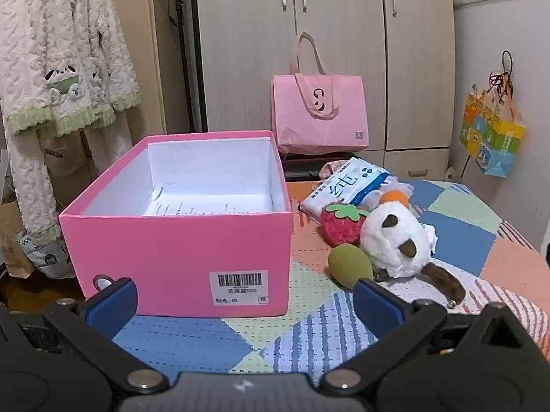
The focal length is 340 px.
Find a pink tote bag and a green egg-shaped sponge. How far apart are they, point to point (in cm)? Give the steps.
Pink tote bag: pixel (319, 112), depth ≈ 106.3 cm
Green egg-shaped sponge: pixel (349, 265), depth ≈ 32.6 cm
Offset in the image plane ≈ 39.0 cm
Depth offset = 106.3 - 32.6 = 73.7 cm
Straight-line distance = √(offset in the image plane² + depth offset²) = √(39.0² + 73.7²) = 83.4 cm
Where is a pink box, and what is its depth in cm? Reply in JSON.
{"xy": [191, 218], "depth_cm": 25.8}
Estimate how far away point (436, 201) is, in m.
0.497
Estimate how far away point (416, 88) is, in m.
1.151
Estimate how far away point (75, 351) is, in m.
0.068
